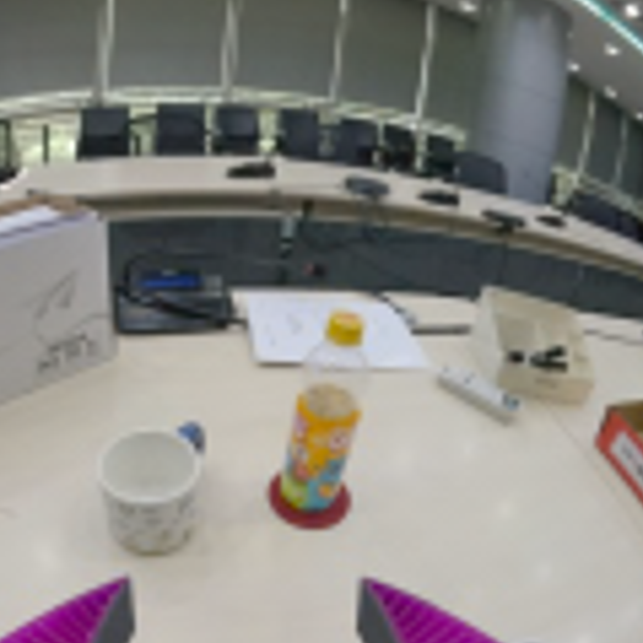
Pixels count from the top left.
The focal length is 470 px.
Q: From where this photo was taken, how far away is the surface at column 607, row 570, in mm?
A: 443 millimeters
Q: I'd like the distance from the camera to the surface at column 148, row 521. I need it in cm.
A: 35.4 centimeters
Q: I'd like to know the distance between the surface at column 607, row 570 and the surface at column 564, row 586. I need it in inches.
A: 3.4 inches
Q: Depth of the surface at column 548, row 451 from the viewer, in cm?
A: 63.5 centimeters
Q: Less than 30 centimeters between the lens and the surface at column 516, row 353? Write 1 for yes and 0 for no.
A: 0
